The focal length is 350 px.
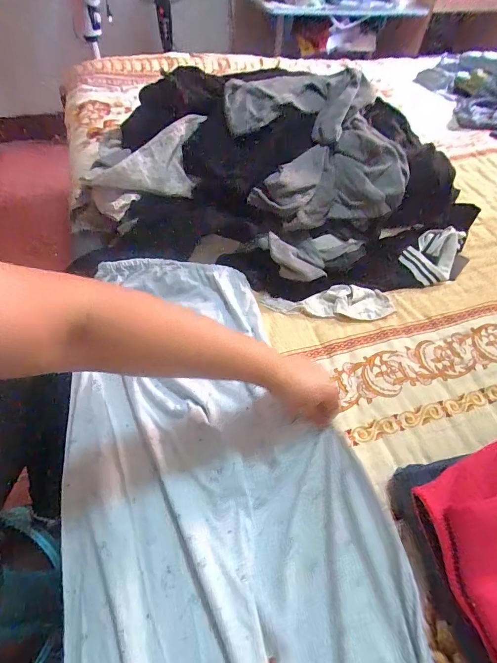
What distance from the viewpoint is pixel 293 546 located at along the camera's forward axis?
40.0 cm

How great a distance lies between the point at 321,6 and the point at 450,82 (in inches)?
32.15

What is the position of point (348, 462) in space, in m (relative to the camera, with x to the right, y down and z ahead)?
(0.121, 0.159, 0.429)

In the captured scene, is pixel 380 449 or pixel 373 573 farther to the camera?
pixel 380 449

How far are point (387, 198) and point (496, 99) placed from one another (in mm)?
831

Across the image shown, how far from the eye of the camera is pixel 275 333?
612mm

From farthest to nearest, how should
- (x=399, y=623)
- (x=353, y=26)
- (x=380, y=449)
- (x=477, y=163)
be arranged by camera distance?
(x=353, y=26)
(x=477, y=163)
(x=380, y=449)
(x=399, y=623)

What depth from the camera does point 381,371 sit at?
1.816ft

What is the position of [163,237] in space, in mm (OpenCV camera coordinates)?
(-173, -190, 718)

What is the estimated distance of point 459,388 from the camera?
0.540 metres

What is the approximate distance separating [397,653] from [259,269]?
0.542 metres

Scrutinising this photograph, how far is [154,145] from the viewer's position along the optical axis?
25.47 inches

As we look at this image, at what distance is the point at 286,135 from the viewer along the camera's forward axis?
0.686 meters

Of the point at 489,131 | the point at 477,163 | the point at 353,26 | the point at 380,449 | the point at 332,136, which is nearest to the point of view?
the point at 380,449

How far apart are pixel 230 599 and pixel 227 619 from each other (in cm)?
1.6

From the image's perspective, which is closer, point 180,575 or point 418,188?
point 180,575

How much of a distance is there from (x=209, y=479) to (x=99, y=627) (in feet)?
0.591

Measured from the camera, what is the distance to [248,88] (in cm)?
67.4

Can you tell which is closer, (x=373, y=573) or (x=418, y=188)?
(x=373, y=573)

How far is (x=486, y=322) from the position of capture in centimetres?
61.5

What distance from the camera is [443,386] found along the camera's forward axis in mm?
541

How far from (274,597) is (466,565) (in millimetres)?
197

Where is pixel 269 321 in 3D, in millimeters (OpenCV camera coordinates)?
(38, -18, 626)
